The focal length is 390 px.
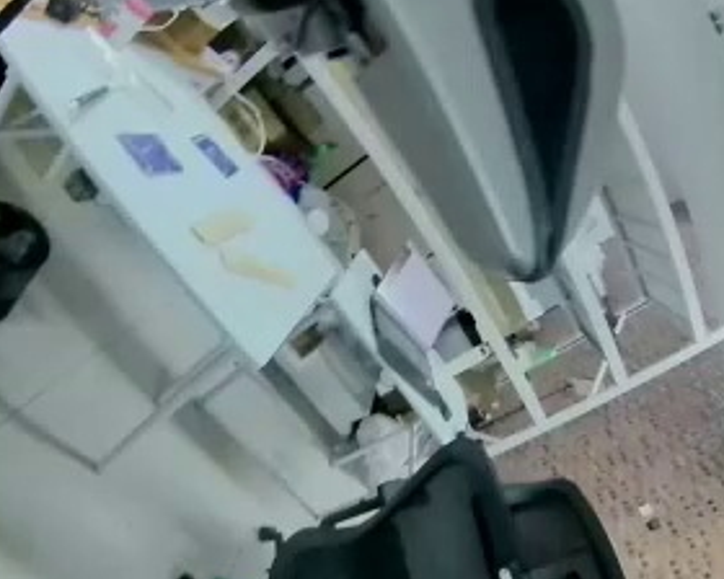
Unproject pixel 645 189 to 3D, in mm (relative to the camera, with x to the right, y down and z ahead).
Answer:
(1265, -517, 1594)

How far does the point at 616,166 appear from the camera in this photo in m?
1.76

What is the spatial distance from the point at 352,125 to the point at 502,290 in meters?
1.00

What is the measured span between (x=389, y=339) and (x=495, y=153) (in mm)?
1351

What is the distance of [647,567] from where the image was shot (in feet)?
7.78

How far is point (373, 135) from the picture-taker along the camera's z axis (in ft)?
5.66

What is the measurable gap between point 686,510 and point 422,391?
11.231 ft

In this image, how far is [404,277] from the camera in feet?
5.24

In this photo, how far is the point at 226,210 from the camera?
3.423ft

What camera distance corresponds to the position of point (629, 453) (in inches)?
141.66

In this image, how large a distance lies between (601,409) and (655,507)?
1.75 meters

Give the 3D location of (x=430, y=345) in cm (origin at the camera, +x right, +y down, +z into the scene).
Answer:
(30.8, 24.3, 172.6)

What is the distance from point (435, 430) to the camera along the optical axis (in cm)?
137.8

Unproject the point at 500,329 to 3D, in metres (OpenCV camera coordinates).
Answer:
(0.686, 0.181, 1.877)

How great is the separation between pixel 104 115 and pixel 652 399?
18.181 feet

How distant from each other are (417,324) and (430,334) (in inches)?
4.07

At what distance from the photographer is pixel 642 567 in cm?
240.1

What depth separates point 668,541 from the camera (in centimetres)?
244.7
